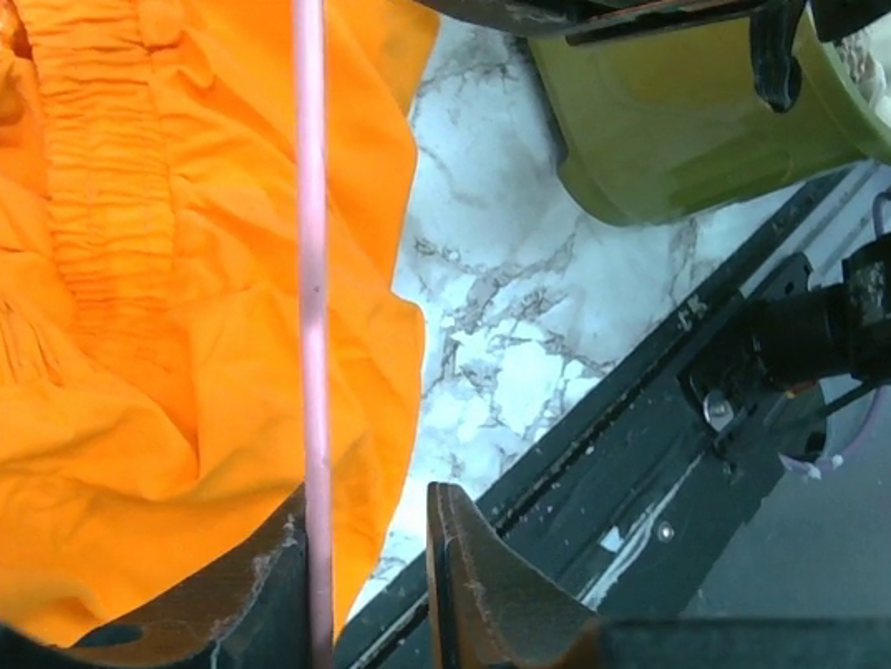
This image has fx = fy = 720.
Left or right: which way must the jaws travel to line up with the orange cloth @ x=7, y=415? From what I can see, left.
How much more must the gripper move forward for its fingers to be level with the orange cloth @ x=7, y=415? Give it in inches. 1.4 inches more.
